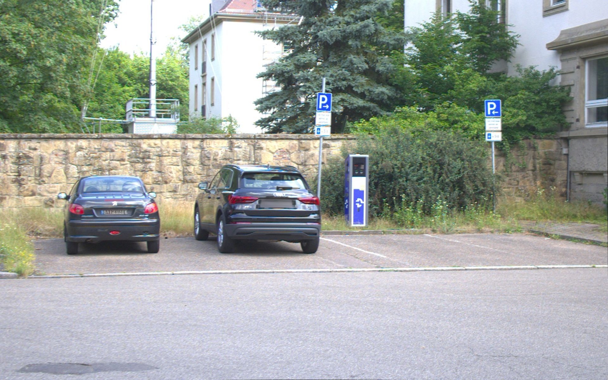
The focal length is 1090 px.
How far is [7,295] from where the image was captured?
12728mm

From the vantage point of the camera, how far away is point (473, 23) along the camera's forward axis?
3159 centimetres

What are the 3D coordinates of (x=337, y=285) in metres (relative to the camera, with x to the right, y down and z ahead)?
(0.45, 1.27, 13.90)

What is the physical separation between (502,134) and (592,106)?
137 inches

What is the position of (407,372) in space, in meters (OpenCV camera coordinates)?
(0.75, 1.31, 7.68)

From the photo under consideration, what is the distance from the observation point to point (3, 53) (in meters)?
34.8

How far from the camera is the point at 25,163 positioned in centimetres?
2581

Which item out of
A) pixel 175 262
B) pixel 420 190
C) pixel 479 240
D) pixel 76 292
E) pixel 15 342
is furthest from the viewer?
pixel 420 190

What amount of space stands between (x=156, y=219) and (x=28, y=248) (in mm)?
2321

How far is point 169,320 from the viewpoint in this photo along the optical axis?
1014cm

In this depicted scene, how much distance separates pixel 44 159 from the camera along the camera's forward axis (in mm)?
25911

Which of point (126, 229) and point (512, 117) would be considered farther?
point (512, 117)

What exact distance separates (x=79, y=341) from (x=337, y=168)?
16.8m

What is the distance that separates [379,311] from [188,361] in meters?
3.33

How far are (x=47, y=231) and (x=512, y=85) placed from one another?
13777mm

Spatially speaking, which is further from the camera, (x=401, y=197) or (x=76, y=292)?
(x=401, y=197)

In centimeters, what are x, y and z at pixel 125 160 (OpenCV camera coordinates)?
(-431, -63, 2643)

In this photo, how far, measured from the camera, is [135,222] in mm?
18872

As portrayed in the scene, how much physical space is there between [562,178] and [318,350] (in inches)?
859

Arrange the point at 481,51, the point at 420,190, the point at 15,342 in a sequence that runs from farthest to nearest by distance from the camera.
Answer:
the point at 481,51 → the point at 420,190 → the point at 15,342

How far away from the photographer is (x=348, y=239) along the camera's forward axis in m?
22.2

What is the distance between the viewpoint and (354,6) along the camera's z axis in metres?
30.3

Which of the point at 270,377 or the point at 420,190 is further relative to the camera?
the point at 420,190
